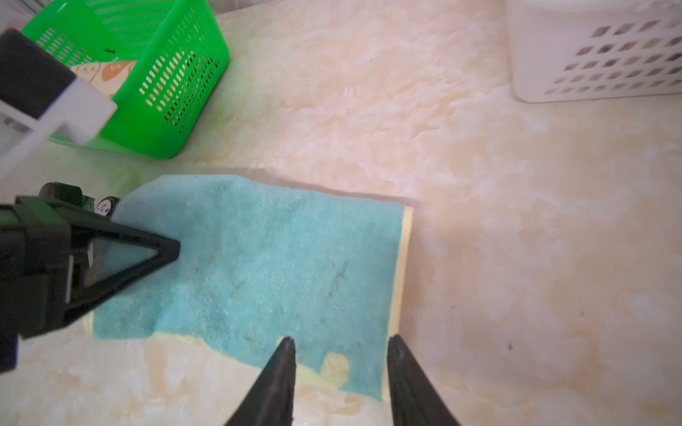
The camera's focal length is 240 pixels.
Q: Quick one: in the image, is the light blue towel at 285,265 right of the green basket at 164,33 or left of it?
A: Right
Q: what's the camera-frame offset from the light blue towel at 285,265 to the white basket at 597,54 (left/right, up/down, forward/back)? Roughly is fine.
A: Right by 21 centimeters / up by 14 centimeters / back by 5 centimeters
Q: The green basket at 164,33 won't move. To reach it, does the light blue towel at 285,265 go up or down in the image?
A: Up
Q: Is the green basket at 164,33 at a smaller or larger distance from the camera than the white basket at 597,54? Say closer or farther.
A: Farther
